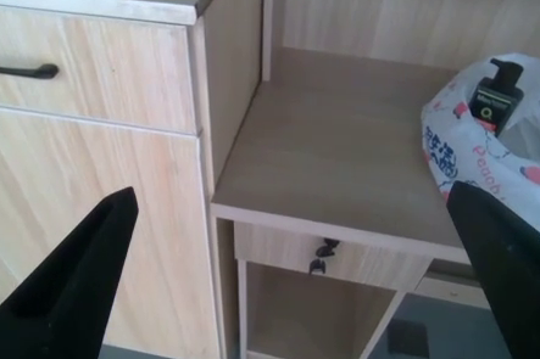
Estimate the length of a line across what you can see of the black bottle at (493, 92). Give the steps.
Real size ~ 5.6 cm
Edges: (478, 84), (515, 104)
Apparent size = sqrt((515 - 478)**2 + (104 - 84)**2) = 42 px
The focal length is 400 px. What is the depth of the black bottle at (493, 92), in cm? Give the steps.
Depth = focal length * real size / apparent size = 400 * 5.6 / 42 = 53.3 cm
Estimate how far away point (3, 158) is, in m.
0.548
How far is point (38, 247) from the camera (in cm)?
71.4
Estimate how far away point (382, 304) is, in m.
0.723
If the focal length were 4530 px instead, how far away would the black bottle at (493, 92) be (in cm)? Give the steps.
Depth = focal length * real size / apparent size = 4530 * 5.6 / 42 = 604.0 cm
